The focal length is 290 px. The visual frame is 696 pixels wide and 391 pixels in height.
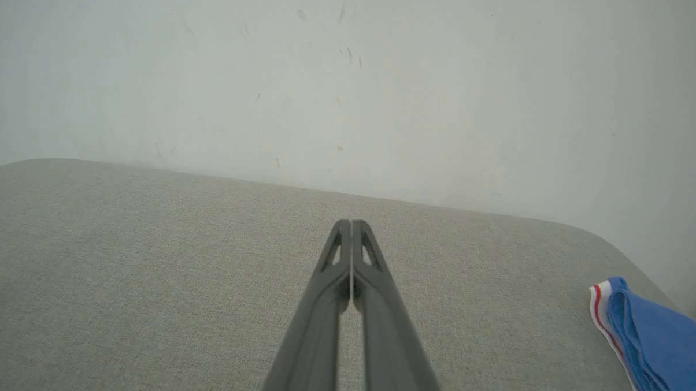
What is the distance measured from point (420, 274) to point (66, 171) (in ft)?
1.92

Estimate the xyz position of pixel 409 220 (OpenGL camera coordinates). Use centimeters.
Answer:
(8.6, -3.5, -40.2)

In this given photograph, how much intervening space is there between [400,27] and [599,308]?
1.420ft

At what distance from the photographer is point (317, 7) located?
0.43m

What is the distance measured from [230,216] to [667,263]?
87.1 cm

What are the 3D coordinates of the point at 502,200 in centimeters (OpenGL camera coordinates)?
(30.5, -1.1, -55.8)

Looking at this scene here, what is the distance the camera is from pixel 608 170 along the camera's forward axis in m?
0.49

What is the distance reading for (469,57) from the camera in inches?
17.18

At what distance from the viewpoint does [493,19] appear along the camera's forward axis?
40.5 cm

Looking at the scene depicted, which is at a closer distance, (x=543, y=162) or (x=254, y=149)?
(x=543, y=162)

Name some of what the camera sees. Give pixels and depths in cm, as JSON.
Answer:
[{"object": "garment", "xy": [661, 342], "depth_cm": 20.6}]

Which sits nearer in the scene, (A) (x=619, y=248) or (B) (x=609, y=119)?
(B) (x=609, y=119)

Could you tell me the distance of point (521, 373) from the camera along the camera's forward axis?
21.5cm

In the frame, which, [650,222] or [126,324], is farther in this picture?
[650,222]

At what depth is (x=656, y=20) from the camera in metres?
0.37

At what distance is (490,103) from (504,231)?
0.714ft

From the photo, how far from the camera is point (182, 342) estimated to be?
21.7 centimetres

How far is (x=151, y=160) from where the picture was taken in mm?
643
